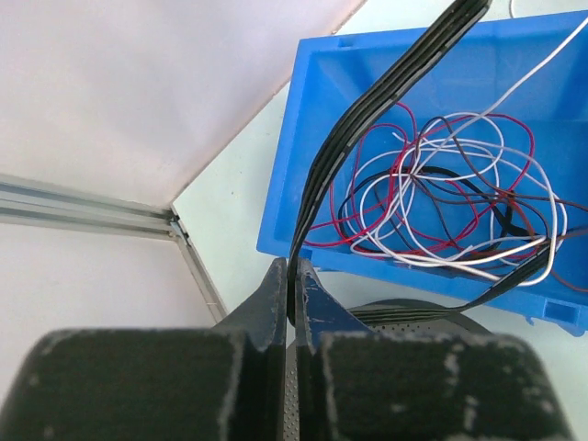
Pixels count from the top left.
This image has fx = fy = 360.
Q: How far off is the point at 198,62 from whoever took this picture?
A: Roughly 328 millimeters from the viewpoint.
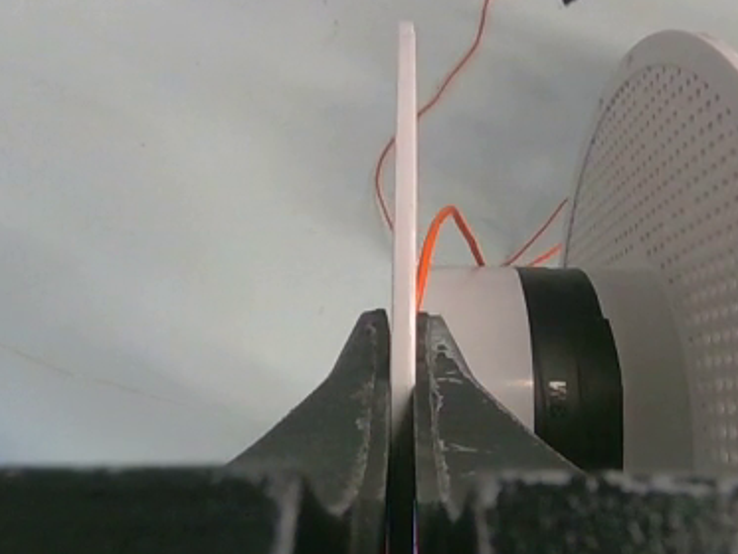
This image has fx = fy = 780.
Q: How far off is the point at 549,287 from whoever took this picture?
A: Roughly 184 millimeters from the viewpoint.
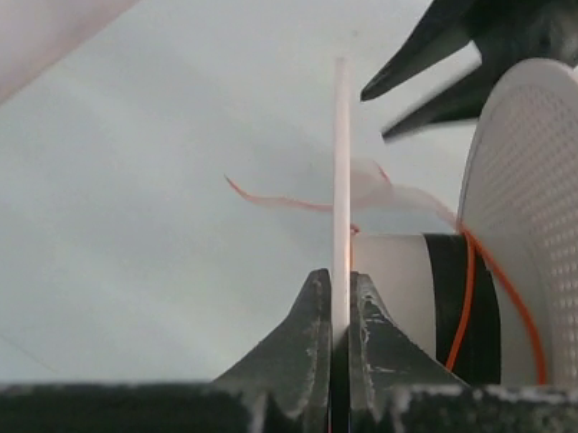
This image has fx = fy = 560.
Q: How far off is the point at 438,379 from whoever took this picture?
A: Roughly 77 millimeters from the viewpoint.
